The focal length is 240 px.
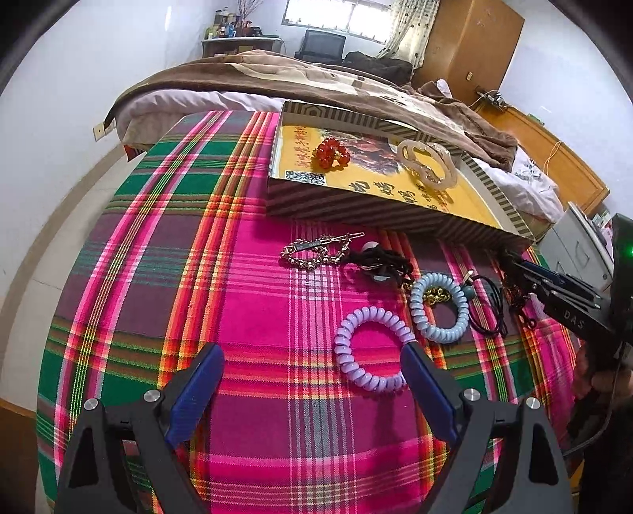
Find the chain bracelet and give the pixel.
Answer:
(312, 253)

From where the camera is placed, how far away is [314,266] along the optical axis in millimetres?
162

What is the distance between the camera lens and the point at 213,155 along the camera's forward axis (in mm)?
226

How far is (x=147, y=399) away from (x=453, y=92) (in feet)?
8.02

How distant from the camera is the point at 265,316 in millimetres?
136

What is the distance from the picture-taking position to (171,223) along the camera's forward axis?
16.1 cm

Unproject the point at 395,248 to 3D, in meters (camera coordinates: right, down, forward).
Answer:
(0.067, -0.023, 0.192)

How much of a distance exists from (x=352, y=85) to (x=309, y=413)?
1293 millimetres

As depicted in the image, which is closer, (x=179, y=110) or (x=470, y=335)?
(x=470, y=335)

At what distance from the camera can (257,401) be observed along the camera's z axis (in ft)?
0.35

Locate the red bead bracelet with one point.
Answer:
(332, 152)

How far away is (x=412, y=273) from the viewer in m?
0.18

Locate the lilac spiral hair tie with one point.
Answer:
[372,347]

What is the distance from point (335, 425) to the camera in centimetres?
10.7

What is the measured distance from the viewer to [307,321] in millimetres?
140

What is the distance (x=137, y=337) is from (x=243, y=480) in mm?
95

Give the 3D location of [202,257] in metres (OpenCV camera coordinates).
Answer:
(-0.074, -0.013, 0.150)

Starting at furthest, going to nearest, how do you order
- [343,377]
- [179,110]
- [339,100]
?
[339,100] > [179,110] > [343,377]

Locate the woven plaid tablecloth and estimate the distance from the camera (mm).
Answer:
(245,300), 139 mm

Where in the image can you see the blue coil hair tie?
(438, 306)

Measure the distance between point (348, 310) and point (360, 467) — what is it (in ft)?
0.31

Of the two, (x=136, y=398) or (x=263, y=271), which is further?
(x=263, y=271)
